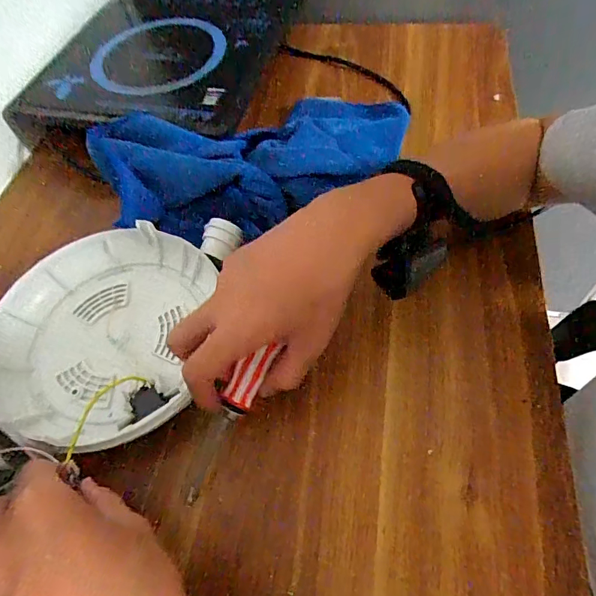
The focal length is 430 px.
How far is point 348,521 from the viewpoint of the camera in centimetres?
29.9

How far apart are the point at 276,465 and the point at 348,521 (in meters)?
0.064

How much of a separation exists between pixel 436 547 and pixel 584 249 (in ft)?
3.036

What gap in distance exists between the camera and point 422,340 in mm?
348

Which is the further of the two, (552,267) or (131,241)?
(552,267)

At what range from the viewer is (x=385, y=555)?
28.7 cm

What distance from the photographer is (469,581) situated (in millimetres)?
274

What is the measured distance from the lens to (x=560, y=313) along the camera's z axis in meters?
1.128

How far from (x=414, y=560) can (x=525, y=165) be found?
0.338 meters

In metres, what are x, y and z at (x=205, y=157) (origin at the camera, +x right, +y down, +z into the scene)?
(-0.093, -0.141, 0.429)

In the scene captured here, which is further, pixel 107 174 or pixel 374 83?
pixel 374 83

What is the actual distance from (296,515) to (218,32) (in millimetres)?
590

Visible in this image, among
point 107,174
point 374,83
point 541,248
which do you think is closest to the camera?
point 107,174

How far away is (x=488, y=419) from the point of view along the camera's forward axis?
0.329 m

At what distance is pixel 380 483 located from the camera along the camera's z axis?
31.0 cm

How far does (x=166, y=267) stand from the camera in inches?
16.80

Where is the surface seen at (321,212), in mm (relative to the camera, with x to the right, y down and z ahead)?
(16, -60, 299)

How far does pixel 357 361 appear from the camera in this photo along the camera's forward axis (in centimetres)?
34.2

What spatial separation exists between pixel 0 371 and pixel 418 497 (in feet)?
1.165

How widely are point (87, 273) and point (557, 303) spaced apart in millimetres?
1089

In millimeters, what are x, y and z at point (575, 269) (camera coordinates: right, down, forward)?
(655, -67, 1009)

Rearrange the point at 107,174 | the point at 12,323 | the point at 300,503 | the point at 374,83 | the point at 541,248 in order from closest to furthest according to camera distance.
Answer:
the point at 300,503 < the point at 12,323 < the point at 107,174 < the point at 374,83 < the point at 541,248

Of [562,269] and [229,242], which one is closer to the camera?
[229,242]
